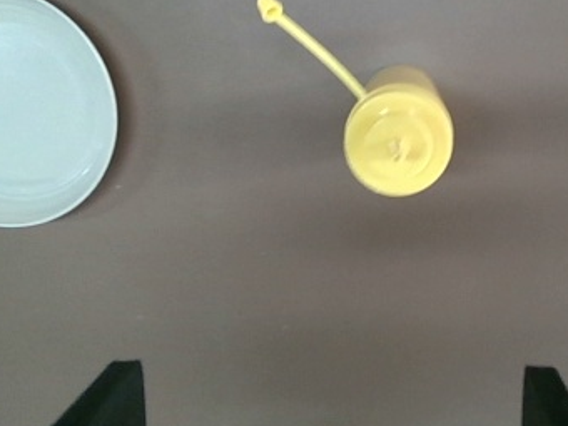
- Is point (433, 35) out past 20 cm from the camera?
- yes
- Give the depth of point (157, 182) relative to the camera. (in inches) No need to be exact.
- 23 in
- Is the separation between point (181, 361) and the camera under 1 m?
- yes
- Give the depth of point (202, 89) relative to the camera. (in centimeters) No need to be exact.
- 54 cm
